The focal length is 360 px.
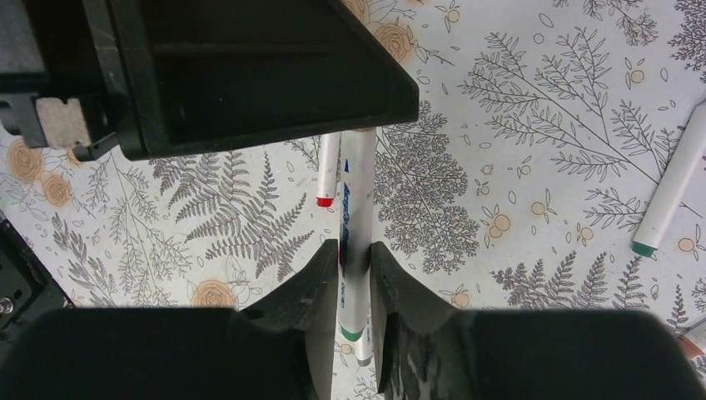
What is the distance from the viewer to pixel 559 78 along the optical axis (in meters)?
0.225

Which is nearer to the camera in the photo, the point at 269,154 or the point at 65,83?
the point at 65,83

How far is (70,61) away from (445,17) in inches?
8.75

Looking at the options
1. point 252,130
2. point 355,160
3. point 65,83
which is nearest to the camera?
point 65,83

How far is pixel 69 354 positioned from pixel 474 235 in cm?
23.8

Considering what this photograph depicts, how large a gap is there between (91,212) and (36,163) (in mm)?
69

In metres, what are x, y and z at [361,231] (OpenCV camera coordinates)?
(0.002, 0.010, 0.137)

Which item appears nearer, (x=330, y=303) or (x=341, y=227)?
(x=330, y=303)

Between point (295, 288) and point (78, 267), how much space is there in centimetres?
32.3

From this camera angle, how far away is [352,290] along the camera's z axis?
143mm

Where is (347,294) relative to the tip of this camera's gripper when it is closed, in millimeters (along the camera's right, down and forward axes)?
(-3, 18, -5)

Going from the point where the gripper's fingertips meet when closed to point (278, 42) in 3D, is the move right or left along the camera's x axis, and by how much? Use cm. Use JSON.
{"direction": "left", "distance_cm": 2.0}

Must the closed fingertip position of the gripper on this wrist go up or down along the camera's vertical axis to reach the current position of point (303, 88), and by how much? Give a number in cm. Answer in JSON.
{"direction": "up", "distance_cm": 5.0}

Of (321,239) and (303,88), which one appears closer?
(303,88)

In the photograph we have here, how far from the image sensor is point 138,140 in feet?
0.258

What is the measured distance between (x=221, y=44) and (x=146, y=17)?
0.016 m

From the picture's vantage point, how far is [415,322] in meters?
0.066

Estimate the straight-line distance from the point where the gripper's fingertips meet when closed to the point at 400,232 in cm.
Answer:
11.0

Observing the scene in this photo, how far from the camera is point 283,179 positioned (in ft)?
0.881

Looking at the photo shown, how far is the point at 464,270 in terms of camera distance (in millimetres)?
248

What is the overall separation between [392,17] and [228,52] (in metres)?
0.187

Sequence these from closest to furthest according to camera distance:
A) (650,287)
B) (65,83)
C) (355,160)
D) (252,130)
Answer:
(65,83), (252,130), (355,160), (650,287)

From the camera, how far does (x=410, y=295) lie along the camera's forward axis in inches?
3.47

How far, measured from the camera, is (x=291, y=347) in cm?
5.2

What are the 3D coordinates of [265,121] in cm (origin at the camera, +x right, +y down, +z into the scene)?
(-2.4, -2.2, 9.6)

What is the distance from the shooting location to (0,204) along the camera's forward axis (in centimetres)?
32.7

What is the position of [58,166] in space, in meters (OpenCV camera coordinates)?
(-0.259, -0.033, 0.310)
